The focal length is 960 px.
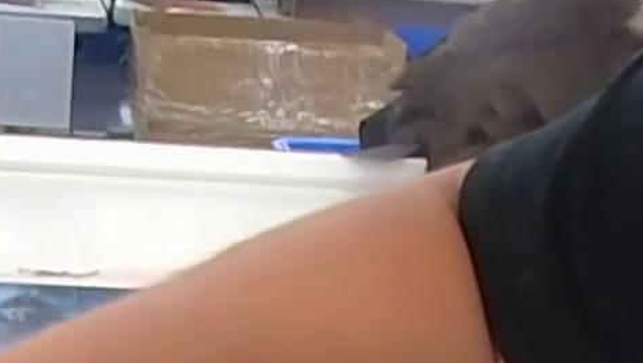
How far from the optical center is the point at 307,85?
7.041 ft

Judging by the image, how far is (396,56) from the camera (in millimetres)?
2270

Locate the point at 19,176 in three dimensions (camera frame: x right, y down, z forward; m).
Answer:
(-0.245, -0.004, 0.764)

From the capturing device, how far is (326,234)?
38.3 cm

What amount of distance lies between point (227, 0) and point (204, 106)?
0.65 meters

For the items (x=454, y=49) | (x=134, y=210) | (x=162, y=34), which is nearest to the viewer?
(x=134, y=210)

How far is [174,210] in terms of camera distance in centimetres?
77.9

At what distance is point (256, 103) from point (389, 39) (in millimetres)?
413

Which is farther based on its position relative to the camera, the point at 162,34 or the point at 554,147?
the point at 162,34

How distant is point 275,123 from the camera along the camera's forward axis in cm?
217.4

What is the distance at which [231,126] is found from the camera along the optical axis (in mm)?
2155

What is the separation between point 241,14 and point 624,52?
1.88 metres

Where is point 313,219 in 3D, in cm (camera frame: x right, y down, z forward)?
(-0.3, 1.5, 39.3)

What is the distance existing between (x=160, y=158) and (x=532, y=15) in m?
0.33

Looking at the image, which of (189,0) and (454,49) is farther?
(189,0)

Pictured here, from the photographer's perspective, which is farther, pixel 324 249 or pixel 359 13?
pixel 359 13

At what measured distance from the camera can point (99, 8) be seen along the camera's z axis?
2591 mm

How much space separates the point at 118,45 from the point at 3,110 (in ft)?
1.20

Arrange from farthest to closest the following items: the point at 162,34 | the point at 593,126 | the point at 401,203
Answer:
1. the point at 162,34
2. the point at 401,203
3. the point at 593,126

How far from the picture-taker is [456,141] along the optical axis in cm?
79.3

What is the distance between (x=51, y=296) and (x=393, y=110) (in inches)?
20.18

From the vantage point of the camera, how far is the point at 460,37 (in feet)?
2.82

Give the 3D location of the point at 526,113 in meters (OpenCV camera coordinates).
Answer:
(0.150, -0.051, 0.740)
